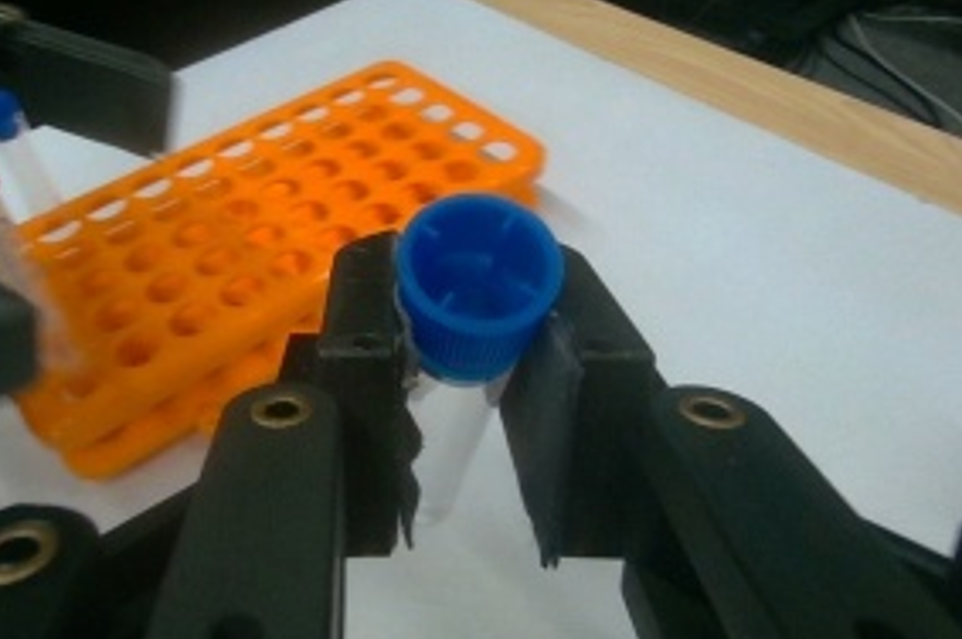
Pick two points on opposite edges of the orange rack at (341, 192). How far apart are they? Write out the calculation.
Actual size ≈ 21.3 cm
Edges: (79, 345), (514, 127)
Size in pixels = √((514 − 79)² + (345 − 127)²) = 487 px
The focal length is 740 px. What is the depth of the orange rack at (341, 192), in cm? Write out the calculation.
Distance from the camera = focal length × actual size ÷ size in pixels = 740 × 21.3 ÷ 487 = 32.4 cm
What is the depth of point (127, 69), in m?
0.18
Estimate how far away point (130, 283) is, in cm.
29.6
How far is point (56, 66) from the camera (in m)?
0.18
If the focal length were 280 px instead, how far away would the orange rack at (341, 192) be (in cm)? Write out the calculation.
Distance from the camera = focal length × actual size ÷ size in pixels = 280 × 21.3 ÷ 487 = 12.2 cm
